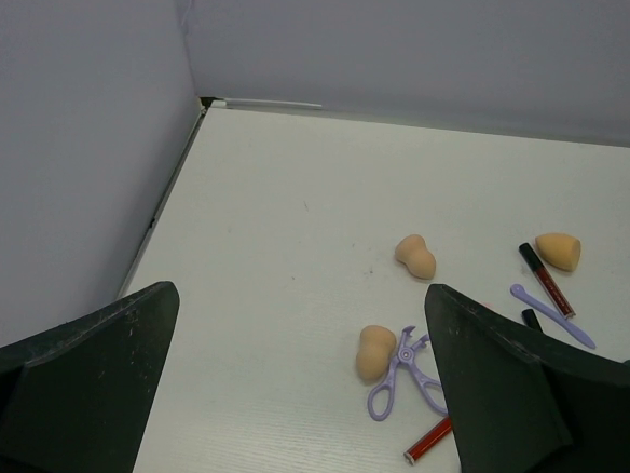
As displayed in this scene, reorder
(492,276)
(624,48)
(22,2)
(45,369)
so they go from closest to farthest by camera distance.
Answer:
(45,369) < (22,2) < (492,276) < (624,48)

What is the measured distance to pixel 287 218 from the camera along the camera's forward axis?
0.562 metres

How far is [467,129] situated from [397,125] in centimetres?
12.0

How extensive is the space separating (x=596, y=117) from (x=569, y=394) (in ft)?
2.449

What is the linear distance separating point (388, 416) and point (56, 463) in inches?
14.86

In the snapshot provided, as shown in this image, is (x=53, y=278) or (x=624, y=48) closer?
(x=53, y=278)

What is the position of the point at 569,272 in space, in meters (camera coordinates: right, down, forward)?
(0.308, 0.044, 0.505)

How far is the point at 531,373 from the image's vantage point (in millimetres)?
77

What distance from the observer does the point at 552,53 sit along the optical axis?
0.587 meters

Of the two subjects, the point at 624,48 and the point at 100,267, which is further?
the point at 624,48

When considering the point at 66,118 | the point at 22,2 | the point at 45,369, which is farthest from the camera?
the point at 66,118

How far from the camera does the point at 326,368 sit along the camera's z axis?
1.446ft

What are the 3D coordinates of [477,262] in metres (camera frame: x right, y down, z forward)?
(0.199, 0.033, 0.515)

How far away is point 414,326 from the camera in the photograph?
0.468 meters

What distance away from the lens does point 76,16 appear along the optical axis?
1.384 feet

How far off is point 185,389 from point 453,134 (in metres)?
0.522

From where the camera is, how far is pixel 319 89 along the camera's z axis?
0.696 meters

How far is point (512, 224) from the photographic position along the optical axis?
55.0 centimetres

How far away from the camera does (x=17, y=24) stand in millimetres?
356

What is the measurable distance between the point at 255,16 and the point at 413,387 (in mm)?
540

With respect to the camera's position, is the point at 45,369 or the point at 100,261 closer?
the point at 45,369

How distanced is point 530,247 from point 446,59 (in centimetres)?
30.0

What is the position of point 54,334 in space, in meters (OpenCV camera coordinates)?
(-0.059, 0.022, 0.094)
